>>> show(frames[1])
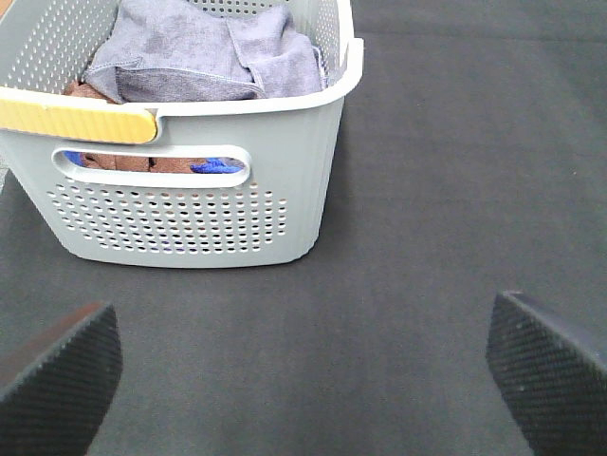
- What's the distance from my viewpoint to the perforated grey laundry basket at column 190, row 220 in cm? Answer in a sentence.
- Its depth is about 34.6 cm.
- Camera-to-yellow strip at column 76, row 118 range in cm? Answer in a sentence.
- The depth is 25.9 cm.
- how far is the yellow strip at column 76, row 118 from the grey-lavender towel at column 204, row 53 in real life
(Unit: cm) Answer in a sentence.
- My estimate is 28.0 cm.
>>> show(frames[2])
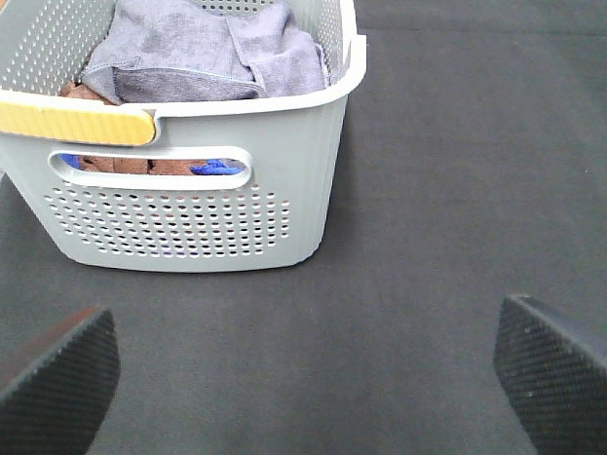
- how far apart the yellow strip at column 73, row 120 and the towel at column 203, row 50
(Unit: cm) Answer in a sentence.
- The distance is about 28.3 cm.
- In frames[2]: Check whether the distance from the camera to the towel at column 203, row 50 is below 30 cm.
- No.
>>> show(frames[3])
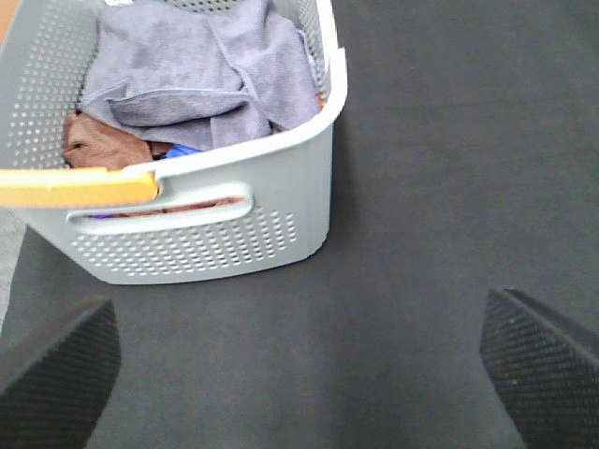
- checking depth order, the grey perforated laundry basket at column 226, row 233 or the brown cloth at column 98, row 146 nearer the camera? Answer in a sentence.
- That would be the grey perforated laundry basket.
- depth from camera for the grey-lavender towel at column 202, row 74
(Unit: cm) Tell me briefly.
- Maybe 49.2 cm.
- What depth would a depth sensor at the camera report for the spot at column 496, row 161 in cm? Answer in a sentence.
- The camera is 47.6 cm from the spot at column 496, row 161.
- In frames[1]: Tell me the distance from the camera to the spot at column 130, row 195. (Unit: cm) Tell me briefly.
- Around 32.1 cm.
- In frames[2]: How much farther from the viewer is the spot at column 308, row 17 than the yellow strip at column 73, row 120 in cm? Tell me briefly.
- 30.2 cm, approximately.
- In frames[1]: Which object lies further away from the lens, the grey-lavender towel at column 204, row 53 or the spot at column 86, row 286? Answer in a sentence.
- I think the grey-lavender towel at column 204, row 53.
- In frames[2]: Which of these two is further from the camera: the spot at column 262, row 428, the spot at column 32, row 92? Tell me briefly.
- The spot at column 32, row 92, by depth.
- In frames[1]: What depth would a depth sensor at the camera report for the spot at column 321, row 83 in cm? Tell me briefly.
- Depth: 47.9 cm.
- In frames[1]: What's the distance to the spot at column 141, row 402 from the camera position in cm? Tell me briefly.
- Somewhere near 34.3 cm.
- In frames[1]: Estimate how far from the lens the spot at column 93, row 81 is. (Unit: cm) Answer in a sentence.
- It's about 44.8 cm away.
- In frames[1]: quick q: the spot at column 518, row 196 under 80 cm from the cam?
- Yes.
